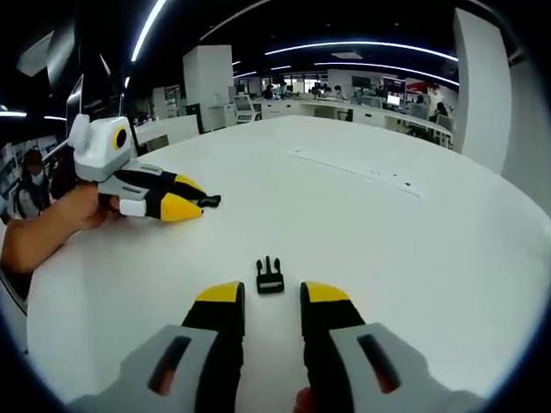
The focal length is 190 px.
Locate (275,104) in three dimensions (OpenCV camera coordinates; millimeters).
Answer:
(-5, -1627, 2674)

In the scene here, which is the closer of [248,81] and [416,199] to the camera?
[416,199]

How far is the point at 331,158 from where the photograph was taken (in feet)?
1.143

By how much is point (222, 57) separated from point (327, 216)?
5575 millimetres

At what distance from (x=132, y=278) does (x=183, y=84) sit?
608.7cm

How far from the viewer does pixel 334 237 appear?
0.567 ft

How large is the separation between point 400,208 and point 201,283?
237 millimetres

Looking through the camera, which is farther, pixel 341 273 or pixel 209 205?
pixel 209 205

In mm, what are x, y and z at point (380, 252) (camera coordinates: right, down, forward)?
(96, 42, 150)

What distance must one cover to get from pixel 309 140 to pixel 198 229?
0.383 meters

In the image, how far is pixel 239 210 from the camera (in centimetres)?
21.8

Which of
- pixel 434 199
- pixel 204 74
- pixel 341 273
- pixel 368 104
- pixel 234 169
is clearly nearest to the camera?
pixel 341 273

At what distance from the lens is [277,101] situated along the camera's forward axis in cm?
263.7

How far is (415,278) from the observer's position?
11.9 centimetres

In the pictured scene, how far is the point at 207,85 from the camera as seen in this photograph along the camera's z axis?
384.8 cm

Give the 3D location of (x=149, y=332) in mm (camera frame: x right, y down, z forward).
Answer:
(-93, 94, 91)

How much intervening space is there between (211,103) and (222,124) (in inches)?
28.30

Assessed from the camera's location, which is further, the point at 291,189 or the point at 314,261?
the point at 291,189

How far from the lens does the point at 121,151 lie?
0.574ft

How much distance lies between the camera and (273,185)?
26.4cm

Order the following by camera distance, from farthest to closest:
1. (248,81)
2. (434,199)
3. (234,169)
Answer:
(248,81)
(234,169)
(434,199)

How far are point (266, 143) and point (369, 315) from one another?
0.439 m

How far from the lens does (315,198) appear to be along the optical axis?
23.1 cm
